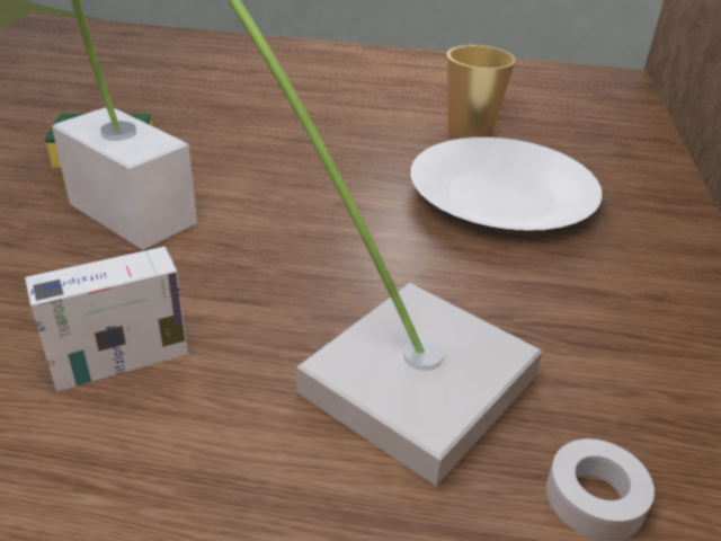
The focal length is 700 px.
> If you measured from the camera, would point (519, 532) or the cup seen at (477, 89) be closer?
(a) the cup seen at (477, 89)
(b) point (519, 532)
(b) point (519, 532)
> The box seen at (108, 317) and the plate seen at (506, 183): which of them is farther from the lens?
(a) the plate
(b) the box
(a) the plate
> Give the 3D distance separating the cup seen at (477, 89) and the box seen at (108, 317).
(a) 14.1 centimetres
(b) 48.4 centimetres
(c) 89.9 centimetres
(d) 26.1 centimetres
(b) 48.4 centimetres
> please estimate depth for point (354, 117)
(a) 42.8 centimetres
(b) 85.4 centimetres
(b) 85.4 centimetres
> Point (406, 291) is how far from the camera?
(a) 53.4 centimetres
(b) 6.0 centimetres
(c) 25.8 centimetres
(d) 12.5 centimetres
(a) 53.4 centimetres
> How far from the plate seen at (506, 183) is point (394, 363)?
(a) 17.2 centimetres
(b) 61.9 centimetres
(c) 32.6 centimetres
(c) 32.6 centimetres
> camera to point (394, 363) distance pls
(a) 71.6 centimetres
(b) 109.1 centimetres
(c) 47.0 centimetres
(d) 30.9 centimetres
(c) 47.0 centimetres
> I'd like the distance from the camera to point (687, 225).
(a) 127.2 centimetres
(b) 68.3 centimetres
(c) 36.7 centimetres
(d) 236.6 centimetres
(b) 68.3 centimetres
